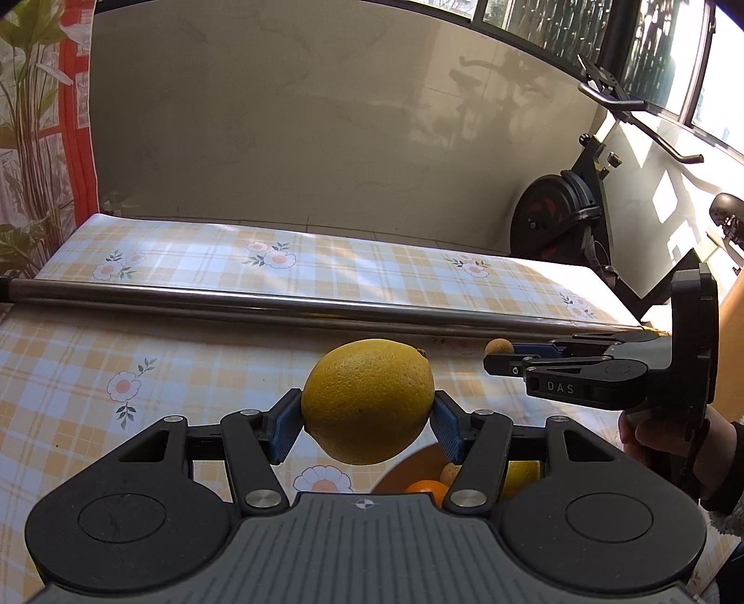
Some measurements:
**Question:** Would a line sliding down from the top of the photo reach the lemon seen at (368, 397) before the exercise bike seen at (559, 219)?
**Answer:** No.

**Question:** If the image were flipped so that left becomes right, which side of the exercise bike seen at (559, 219) would the lemon seen at (368, 397) be on, right or left?
**Answer:** Right.

**Question:** Which way should the exercise bike seen at (559, 219) slide to reach the nearer side edge of the photo, right or left?
**Answer:** Right.

**Question:** In a depth map coloured red for near and blue for far, would the metal pole seen at (267, 309) be bluer than the lemon seen at (368, 397)?
**Answer:** Yes.

**Question:** A list sorted from nearest to farthest from the camera puts the exercise bike seen at (559, 219) before the metal pole seen at (267, 309). Is that order wrong or correct?
**Answer:** Wrong.

**Question:** If someone wrongly assumed the exercise bike seen at (559, 219) and the lemon seen at (368, 397) were equally far from the camera, would they overestimate or underestimate how big the lemon seen at (368, 397) is compared with the exercise bike seen at (559, 219)?
**Answer:** Overestimate.

